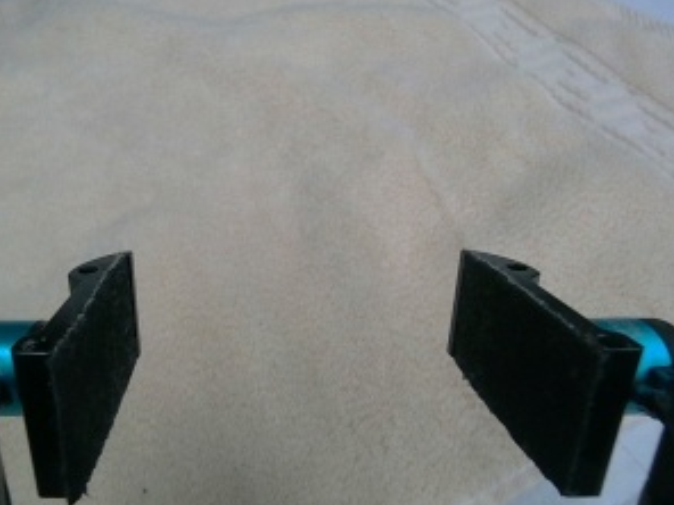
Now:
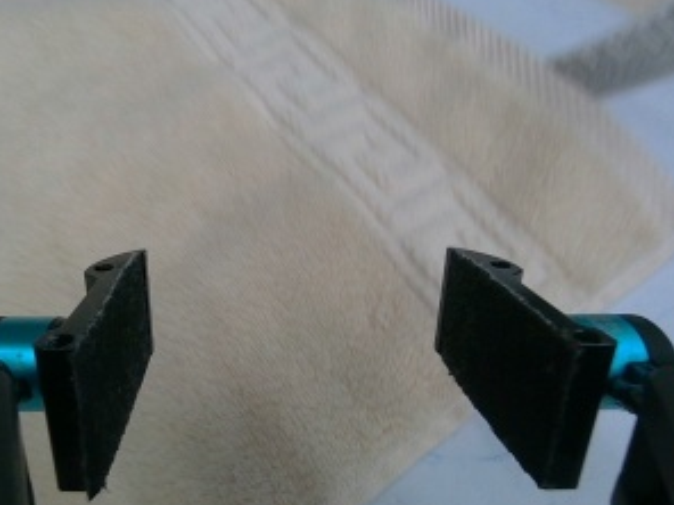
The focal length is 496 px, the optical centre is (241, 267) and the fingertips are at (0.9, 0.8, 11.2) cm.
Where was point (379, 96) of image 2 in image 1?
[647, 97]
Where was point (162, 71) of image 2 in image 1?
[462, 64]
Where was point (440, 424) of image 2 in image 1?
out of view
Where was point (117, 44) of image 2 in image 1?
[420, 42]
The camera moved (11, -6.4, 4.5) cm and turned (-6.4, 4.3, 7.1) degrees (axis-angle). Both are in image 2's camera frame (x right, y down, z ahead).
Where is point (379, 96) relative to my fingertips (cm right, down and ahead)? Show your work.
Match in image 1: (647, 97)
Lens distortion: small
Without the rotation = (647, 97) rotated by (6.4, -4.3, -7.1) degrees = (580, -3)
Disparity in x = 580 - 379 = 201 px
Pixels from centre = 580 - 241 = 339 px
Depth = (focal length * move right - pixels from centre * move ahead) / disparity = (496 * 11 - 339 * 4.5) / 201 = (5456 - 1525.5) / 201 = 3930.5 / 201 = 19.6 cm
Right of the camera = (x - centre x) * depth / focal length = (379 - 241) * 19.6 / 496 = 5.5 cm
Down from the camera = (y - centre y) * depth / focal length = (96 - 267) * 19.6 / 496 = -6.8 cm
Offset = (right, down, depth) - fingertips = (5.5, -6.8, 19.6) - (0.9, 0.8, 11.2) = (4.6, -7.6, 8.4) cm
Is that point where the fingertips would close? no
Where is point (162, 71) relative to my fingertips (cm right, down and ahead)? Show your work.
Match in image 1: (462, 64)
Lens distortion: small
Without the rotation = (462, 64) rotated by (6.4, -4.3, -7.1) degrees = (399, -22)
Disparity in x = 399 - 162 = 237 px
Pixels from centre = 399 - 241 = 158 px
Depth = (focal length * move right - pixels from centre * move ahead) / disparity = (496 * 11 - 158 * 4.5) / 237 = (5456 - 711) / 237 = 4745 / 237 = 20.0 cm
Right of the camera = (x - centre x) * depth / focal length = (162 - 241) * 20.0 / 496 = -3.2 cm
Down from the camera = (y - centre y) * depth / focal length = (71 - 267) * 20.0 / 496 = -7.9 cm
Offset = (right, down, depth) - fingertips = (-3.2, -7.9, 20.0) - (0.9, 0.8, 11.2) = (-4.1, -8.7, 8.8) cm
Is that point where the fingertips would close? no
